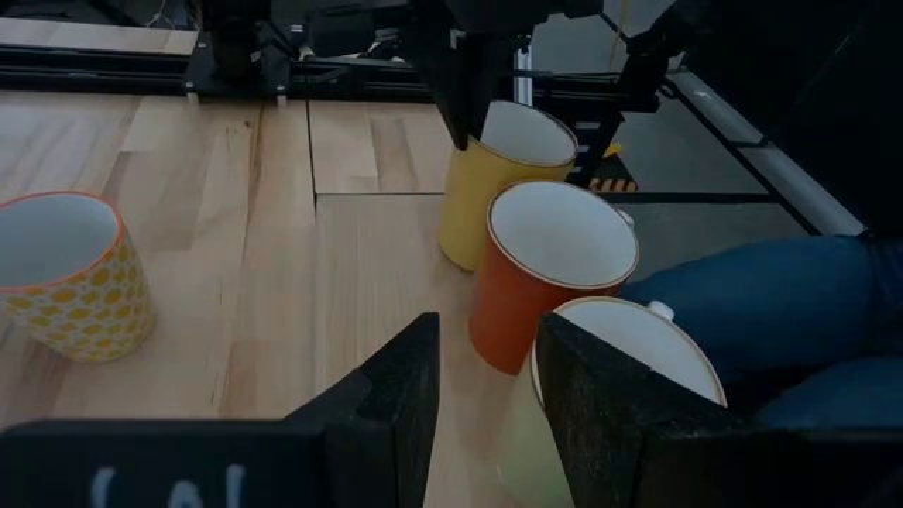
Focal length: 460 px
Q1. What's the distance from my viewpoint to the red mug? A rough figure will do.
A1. 10 inches

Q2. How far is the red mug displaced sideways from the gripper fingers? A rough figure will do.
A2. right by 2 inches

